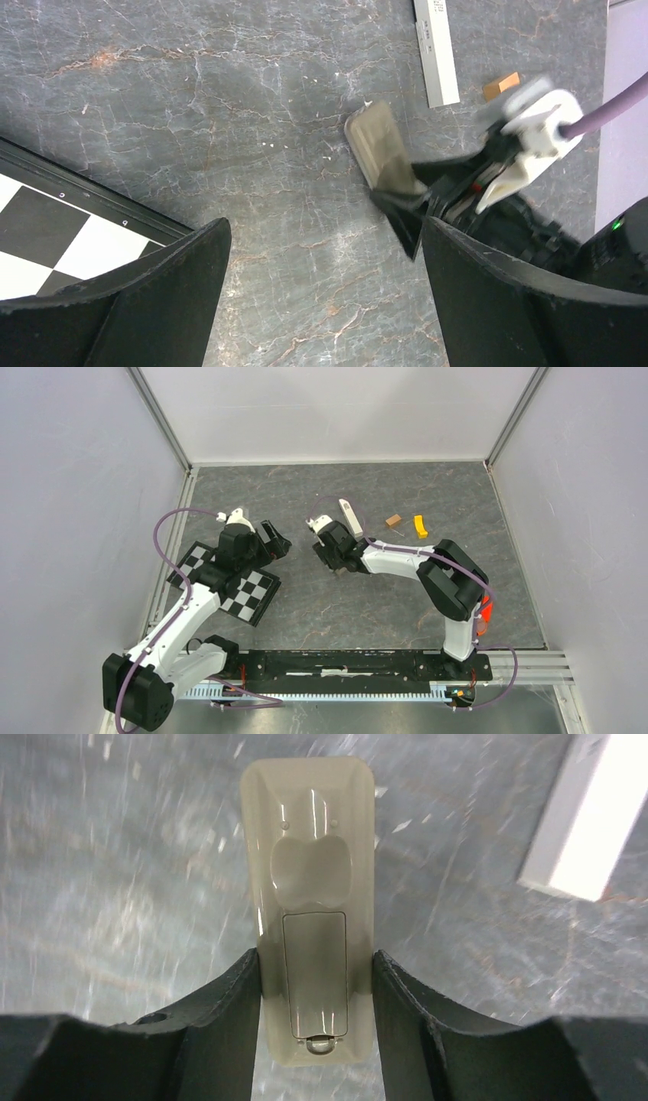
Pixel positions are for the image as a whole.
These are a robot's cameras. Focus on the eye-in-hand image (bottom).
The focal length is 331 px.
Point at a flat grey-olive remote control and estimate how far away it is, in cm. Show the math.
Location: (312, 910)
Endpoints: (306, 757), (317, 1065)
Size in the image = sqrt((317 - 306)^2 + (1065 - 757)^2) = 308 px
Physical size: about 12.1 cm
Distance = focal length * physical size / size in the image = 331 * 12.1 / 308 = 13.0 cm
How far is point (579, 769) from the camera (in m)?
0.156
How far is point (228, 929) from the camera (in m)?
0.162
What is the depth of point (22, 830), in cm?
14.2
